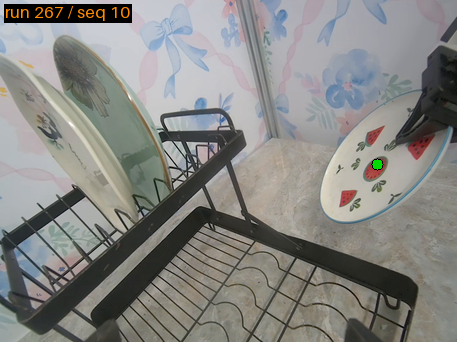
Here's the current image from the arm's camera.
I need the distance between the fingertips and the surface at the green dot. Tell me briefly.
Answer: 34.7 centimetres away.
